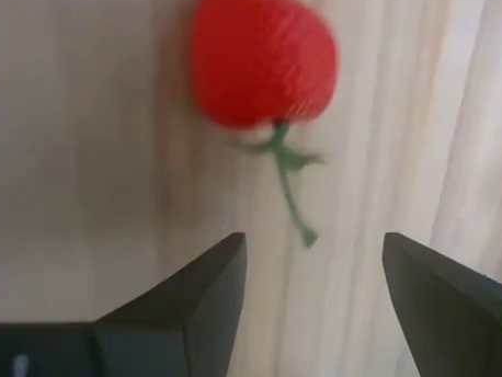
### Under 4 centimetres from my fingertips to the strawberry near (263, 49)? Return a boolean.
false

